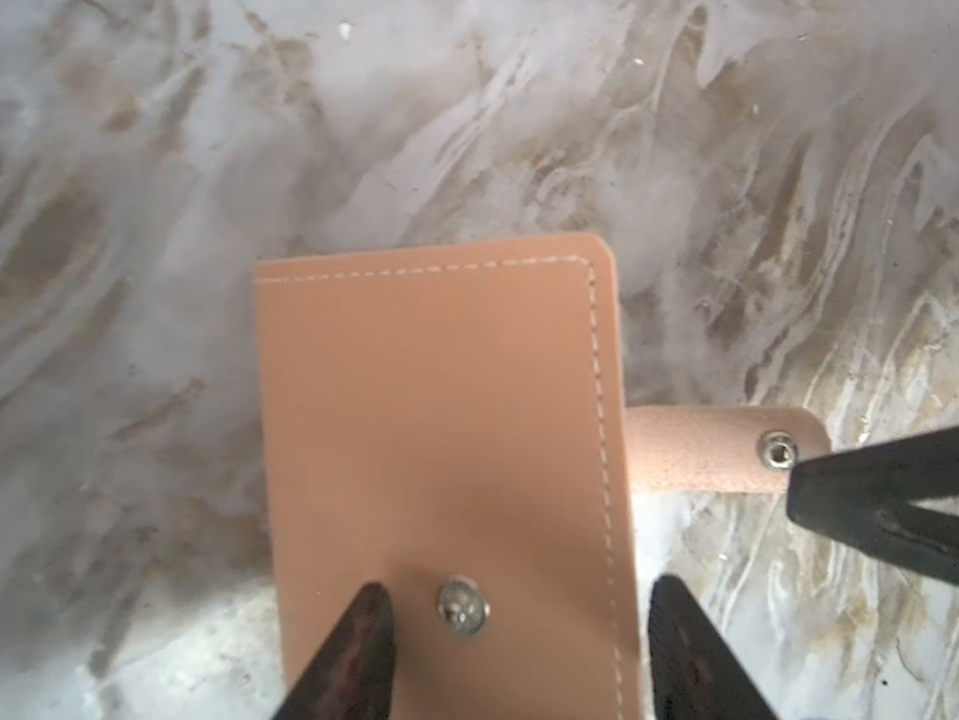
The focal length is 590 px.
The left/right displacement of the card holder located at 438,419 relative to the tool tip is 0.5 in left.
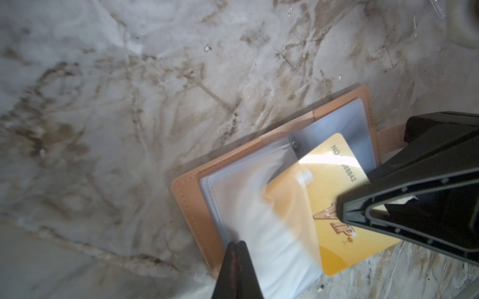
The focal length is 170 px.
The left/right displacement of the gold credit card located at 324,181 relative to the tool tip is 2.0 in right.
